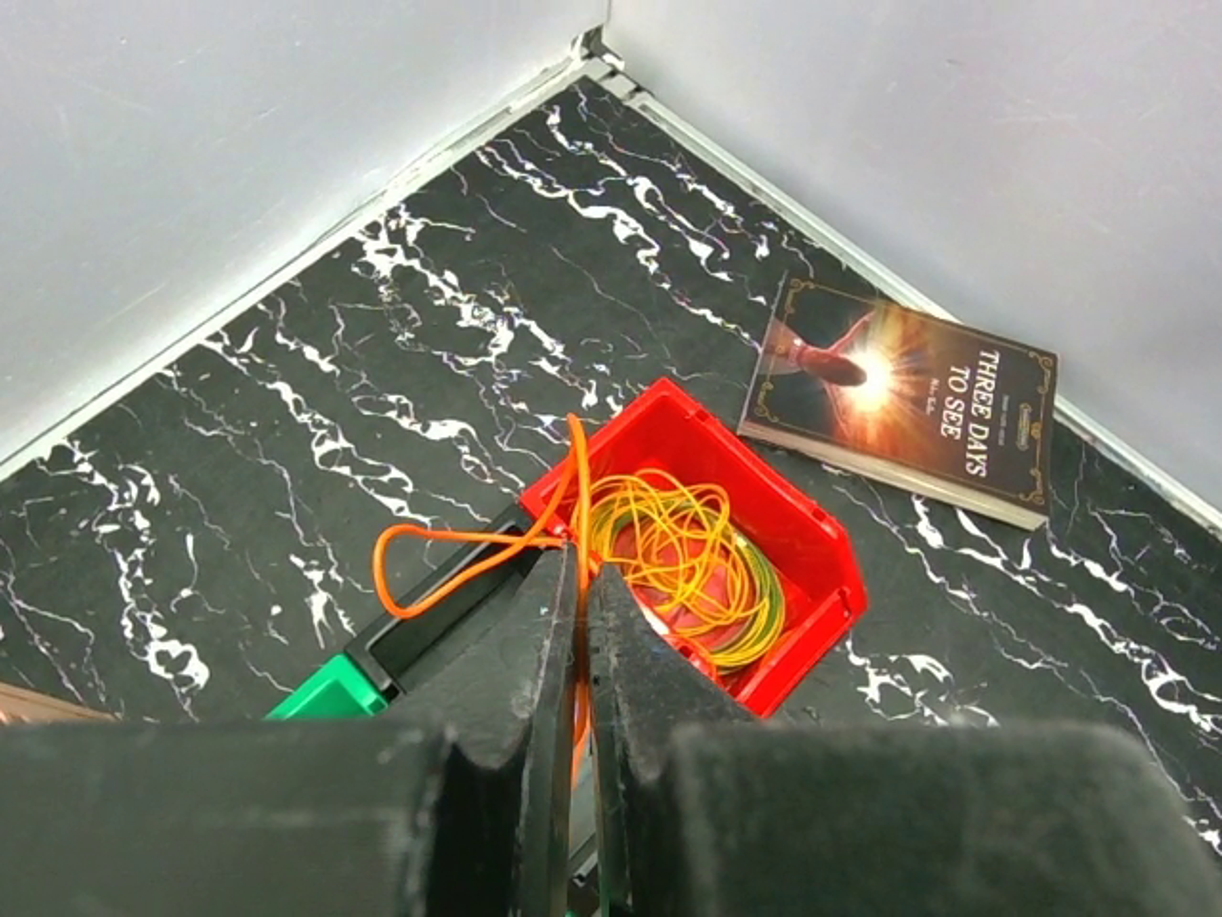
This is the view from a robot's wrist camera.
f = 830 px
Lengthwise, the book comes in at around 20.8 centimeters.
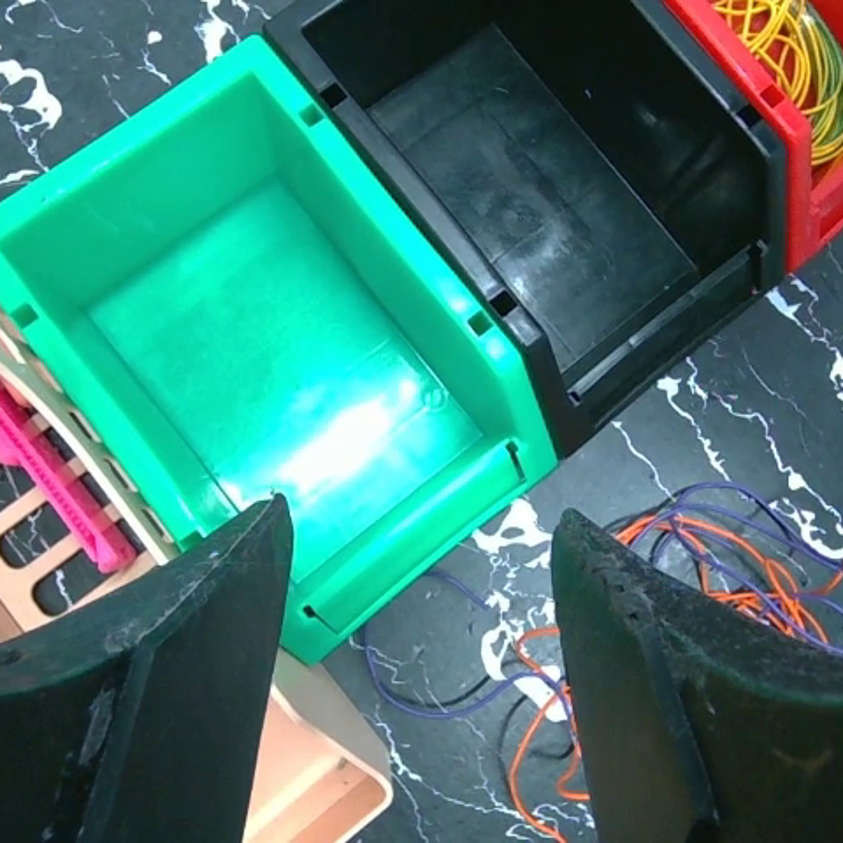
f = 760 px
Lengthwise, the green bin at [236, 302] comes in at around 18.1 centimeters.
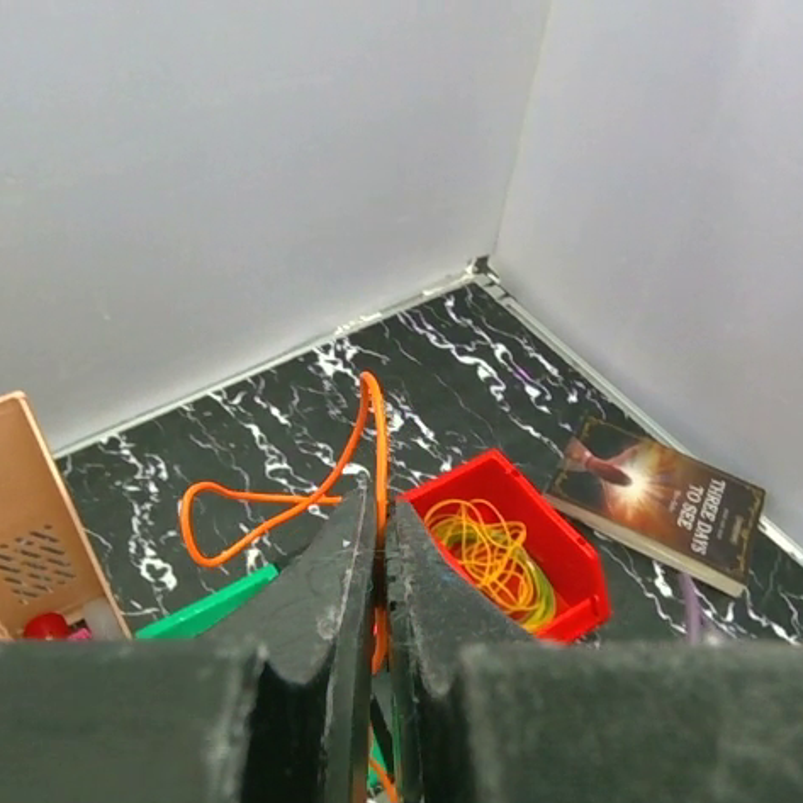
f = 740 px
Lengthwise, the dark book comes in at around 20.3 centimeters.
